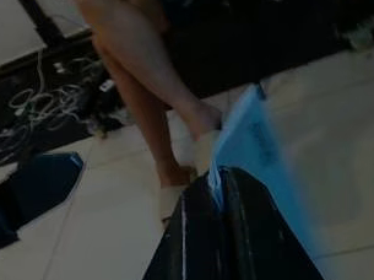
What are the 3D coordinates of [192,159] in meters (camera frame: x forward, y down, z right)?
(1.425, 0.051, 0.016)

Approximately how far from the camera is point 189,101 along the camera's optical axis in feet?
3.727

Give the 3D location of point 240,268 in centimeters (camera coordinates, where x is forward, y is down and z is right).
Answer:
(7.5, 1.9, 0.8)

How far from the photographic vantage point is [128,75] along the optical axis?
1.216m

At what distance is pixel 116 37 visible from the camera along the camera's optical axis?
1.139m

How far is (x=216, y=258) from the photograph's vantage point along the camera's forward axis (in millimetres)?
78

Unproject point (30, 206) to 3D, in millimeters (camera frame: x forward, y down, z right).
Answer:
(265, 35, -84)

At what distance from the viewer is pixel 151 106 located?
4.150 feet

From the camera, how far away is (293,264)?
79mm

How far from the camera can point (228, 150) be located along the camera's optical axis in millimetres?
131

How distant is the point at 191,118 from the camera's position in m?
1.136

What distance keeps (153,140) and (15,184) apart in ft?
3.368

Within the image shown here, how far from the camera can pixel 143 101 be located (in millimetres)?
1253
